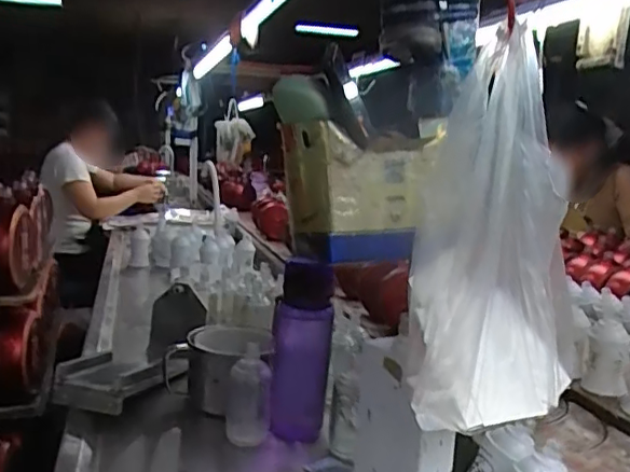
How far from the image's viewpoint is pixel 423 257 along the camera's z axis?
1.840ft

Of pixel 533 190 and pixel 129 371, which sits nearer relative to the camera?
pixel 533 190

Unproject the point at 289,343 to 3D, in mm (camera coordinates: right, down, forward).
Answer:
(-33, 141, 828)

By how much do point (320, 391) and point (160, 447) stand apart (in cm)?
22.3

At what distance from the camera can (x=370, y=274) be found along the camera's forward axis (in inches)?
47.74

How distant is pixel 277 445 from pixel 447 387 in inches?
14.63

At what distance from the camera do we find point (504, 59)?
1.714 ft

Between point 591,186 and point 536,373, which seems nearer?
point 536,373

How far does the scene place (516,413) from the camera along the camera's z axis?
54.4 cm

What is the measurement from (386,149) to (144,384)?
0.49 m

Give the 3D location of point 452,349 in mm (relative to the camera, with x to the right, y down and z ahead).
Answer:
(106, 87, 485)

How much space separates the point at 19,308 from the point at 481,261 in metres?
0.76

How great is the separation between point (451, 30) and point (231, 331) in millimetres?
536

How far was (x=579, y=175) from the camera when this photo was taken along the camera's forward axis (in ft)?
7.52

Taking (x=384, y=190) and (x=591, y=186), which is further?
(x=591, y=186)

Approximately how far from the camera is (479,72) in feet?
1.74

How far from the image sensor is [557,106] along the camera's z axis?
207.3cm

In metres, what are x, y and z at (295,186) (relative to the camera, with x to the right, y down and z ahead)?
(-0.021, -0.051, 0.652)

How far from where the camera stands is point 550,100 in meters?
2.01

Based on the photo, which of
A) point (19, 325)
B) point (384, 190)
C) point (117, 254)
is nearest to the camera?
point (384, 190)

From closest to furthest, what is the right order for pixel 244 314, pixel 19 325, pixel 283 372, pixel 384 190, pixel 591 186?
pixel 384 190, pixel 283 372, pixel 19 325, pixel 244 314, pixel 591 186

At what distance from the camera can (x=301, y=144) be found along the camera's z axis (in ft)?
1.98

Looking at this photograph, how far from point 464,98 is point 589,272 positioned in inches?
43.79
